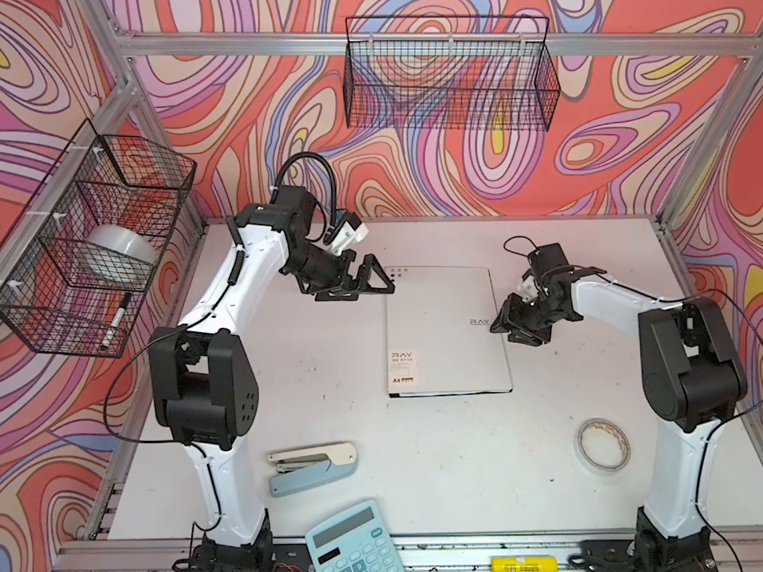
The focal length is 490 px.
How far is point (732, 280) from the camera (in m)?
1.035
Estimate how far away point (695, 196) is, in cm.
117.9
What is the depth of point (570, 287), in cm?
75.5
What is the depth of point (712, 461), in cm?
59.9
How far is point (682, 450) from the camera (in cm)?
58.0
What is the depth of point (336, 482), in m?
0.832
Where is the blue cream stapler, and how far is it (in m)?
(307, 469), 0.819 m
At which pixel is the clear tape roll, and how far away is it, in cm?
(582, 458), 84.6 cm
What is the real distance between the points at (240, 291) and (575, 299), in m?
0.485
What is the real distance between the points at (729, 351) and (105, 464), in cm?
101.1
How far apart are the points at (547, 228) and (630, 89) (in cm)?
36.6
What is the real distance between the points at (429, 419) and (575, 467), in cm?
26.7
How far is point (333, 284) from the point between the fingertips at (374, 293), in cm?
10.5
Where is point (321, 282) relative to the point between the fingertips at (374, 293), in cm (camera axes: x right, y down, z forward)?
-7.7, -2.0, -8.2
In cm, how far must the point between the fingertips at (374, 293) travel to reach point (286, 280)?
18.5
